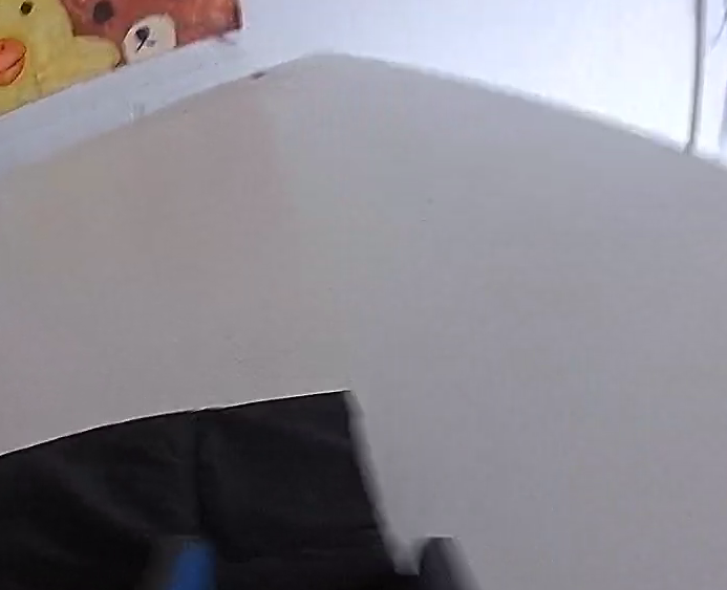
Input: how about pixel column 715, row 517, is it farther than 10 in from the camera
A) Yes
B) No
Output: B)
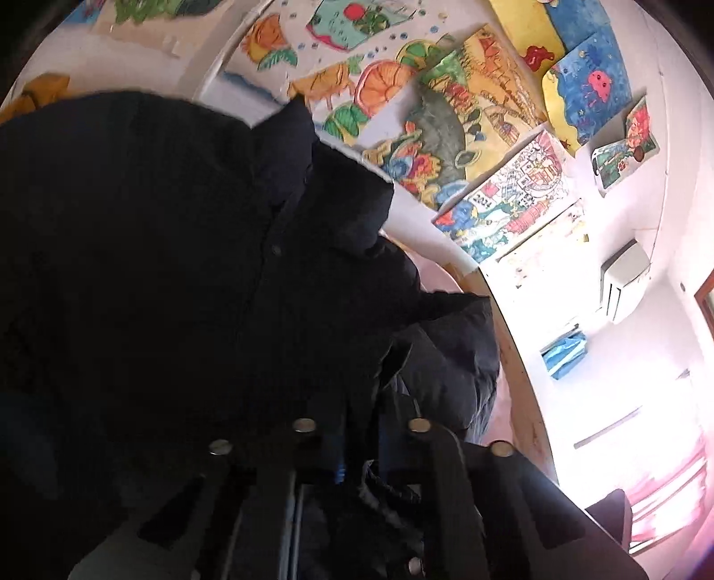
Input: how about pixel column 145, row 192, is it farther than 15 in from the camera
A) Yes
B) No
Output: B)
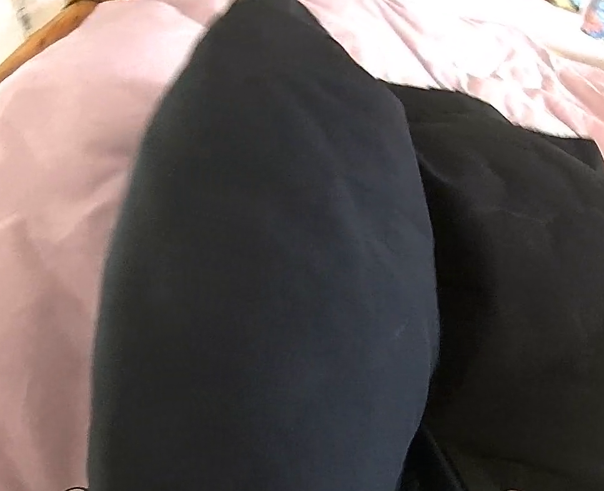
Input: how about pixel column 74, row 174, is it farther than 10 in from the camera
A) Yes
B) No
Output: B)
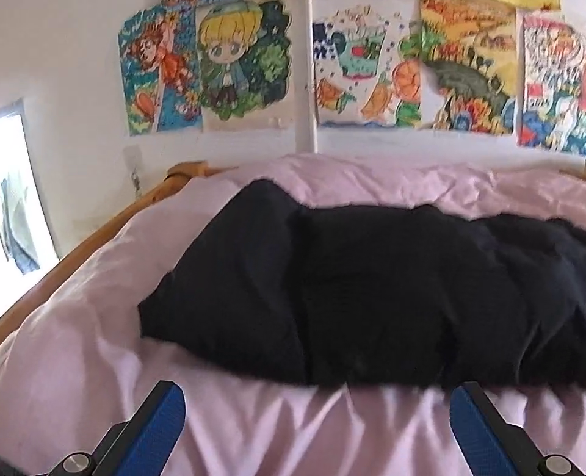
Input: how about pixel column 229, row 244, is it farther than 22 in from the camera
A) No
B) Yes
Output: A)
